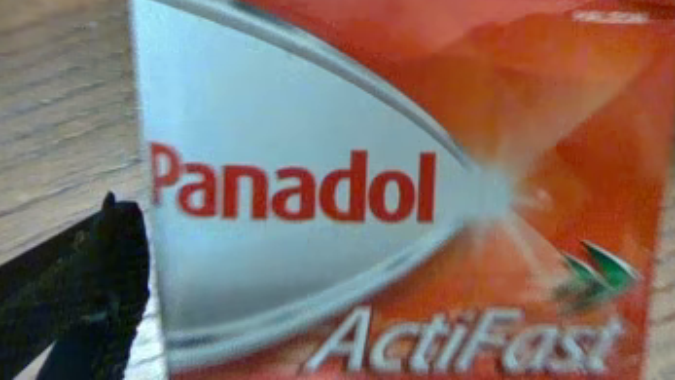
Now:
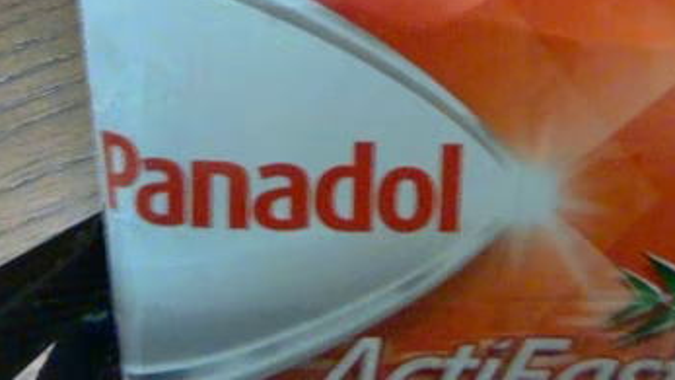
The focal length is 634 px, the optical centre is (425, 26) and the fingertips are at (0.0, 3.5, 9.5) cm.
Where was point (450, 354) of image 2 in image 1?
[427, 321]
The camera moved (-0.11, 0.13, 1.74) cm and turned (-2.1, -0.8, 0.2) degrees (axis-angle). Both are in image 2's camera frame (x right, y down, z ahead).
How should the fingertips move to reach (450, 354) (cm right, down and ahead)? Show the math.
In image 1: (427, 321)
Lens distortion: small
Without the rotation = (427, 321) rotated by (2.1, 0.8, -0.2) degrees = (437, 293)
Shift in y = 293 - 354 = -61 px
Pixels from centre = 293 - 26 = 267 px
Depth = (focal length * move down - pixels from centre * move ahead) / shift = (634 * 0.13 - 267 * 1.74) / (-61) = (82.42 - 464.58) / (-61) = -382.16 / (-61) = 6.3 cm
Right of the camera = (x - centre x) * depth / focal length = (450 - 425) * 6.3 / 634 = 0.2 cm
Down from the camera = (y - centre y) * depth / focal length = (354 - 26) * 6.3 / 634 = 3.3 cm
From the fingertips = (right, down, depth) - fingertips = (0.2, 3.3, 6.3) - (0.0, 3.5, 9.5) = (0.2, -0.2, -3.2) cm
Would closing now pinch that exact spot? maybe
